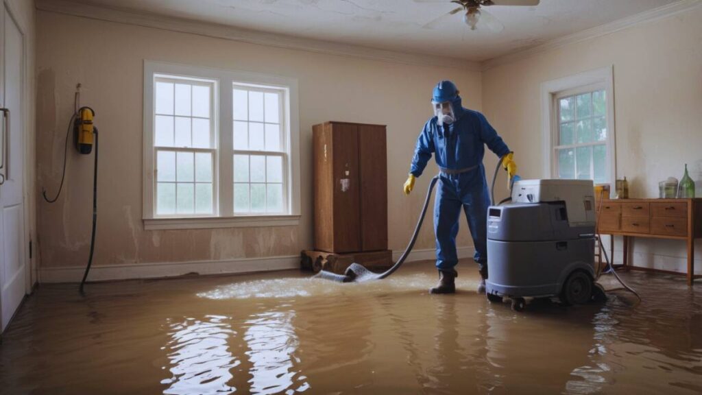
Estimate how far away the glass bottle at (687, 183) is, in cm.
477.3
